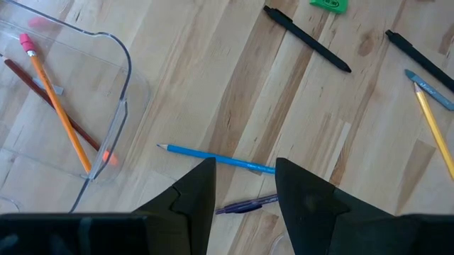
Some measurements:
**Checking alignment with the blue pencil at pixel (171,148): does the arm go left or right?**
left

**How far is the orange pencil at pixel (25,41) from the tool's pointing line, up or down, in the wrist camera image?**
2.4 inches up

**Given the gripper's current pointing direction, how far ahead of the fingertips is the orange pencil at pixel (25,41)?**
8.0 inches

**Tell me whether the orange pencil at pixel (25,41) is left or right of the end effector.**
left

**Along the approach direction, how far must the gripper still advance to reach the blue pencil at pixel (171,148)?**
6.7 inches

